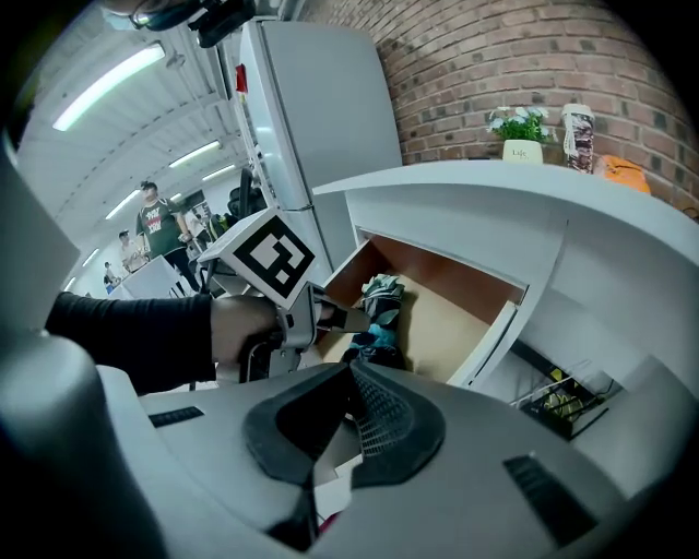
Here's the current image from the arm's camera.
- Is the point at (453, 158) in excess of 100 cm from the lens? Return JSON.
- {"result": false}
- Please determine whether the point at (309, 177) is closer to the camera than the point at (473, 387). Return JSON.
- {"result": false}
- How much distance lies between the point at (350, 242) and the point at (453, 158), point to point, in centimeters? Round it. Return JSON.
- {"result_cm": 56}
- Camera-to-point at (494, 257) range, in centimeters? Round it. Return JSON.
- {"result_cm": 12}
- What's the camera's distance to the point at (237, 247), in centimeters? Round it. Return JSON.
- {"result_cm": 10}
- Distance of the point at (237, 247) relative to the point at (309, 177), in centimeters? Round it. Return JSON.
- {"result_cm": 54}
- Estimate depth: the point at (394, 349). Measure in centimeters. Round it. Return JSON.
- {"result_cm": 24}
